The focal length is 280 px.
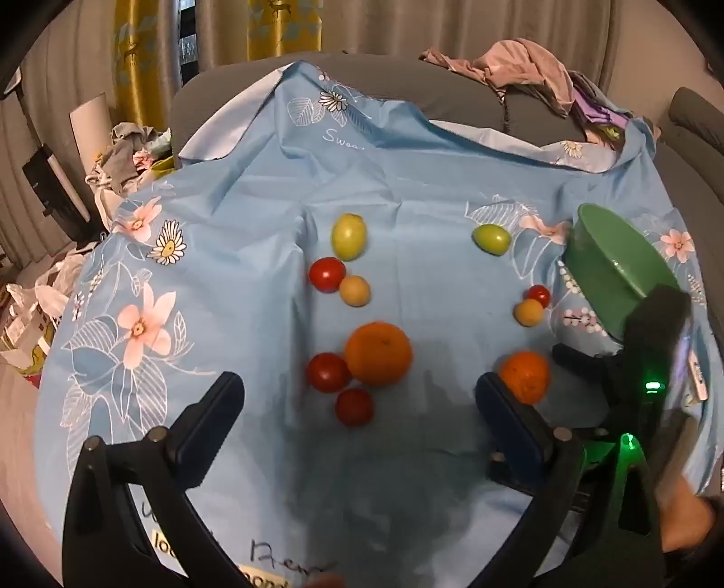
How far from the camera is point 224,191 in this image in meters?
0.340

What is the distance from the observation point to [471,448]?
0.523ft

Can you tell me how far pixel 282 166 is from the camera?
403 mm

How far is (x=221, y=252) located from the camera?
0.257 m

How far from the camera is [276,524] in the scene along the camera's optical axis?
10.3 centimetres

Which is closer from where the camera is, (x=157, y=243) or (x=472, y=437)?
(x=472, y=437)

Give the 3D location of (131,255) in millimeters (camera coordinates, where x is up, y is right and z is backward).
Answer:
(48, -271, -238)

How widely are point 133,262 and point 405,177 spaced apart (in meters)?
0.394

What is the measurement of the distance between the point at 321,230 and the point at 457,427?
232 mm

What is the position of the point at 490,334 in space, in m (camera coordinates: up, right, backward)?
(-0.034, 0.114, -0.228)

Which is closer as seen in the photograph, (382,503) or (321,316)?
(382,503)

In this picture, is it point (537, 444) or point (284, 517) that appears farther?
point (284, 517)

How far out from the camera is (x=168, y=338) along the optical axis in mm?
199

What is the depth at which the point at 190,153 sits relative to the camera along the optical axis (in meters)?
0.443

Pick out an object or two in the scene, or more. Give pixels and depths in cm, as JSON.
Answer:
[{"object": "green-yellow fruit", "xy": [348, 236], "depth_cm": 26.6}, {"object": "tan round fruit", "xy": [355, 291], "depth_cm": 22.7}, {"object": "blue floral cloth", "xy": [407, 190], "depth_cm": 36.2}]

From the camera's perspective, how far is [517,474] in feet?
0.213

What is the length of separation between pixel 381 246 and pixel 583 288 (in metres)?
0.231

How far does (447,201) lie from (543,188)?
0.311 meters
